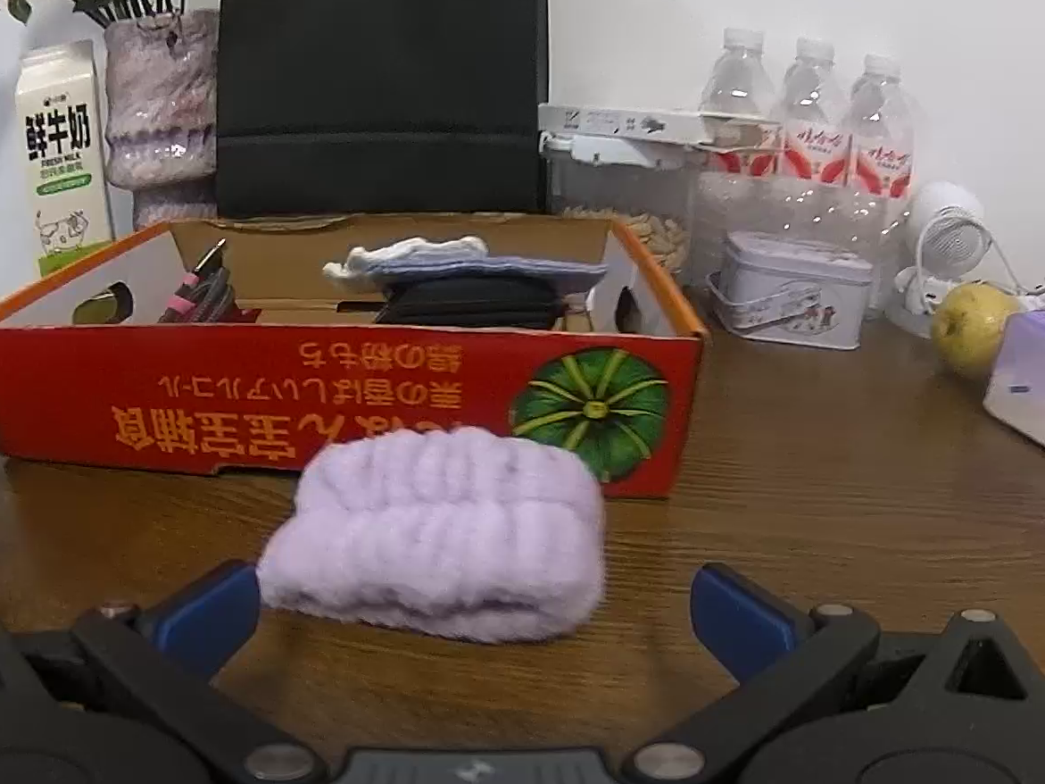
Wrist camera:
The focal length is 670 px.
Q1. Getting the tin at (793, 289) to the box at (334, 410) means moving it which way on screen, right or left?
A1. left

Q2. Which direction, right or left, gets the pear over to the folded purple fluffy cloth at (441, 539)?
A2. left

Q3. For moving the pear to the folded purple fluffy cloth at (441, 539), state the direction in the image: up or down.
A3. down

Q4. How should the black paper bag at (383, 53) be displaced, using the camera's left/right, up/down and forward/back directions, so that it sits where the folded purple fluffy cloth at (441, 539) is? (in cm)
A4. 6 centimetres to the right, 29 centimetres down, 25 centimetres back

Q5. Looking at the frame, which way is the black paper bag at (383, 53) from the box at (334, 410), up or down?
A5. up

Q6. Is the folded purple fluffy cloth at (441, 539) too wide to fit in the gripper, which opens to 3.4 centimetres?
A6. yes

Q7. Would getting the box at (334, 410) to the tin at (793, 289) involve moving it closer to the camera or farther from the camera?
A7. farther

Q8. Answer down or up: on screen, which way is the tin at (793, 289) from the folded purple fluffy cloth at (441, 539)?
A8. up

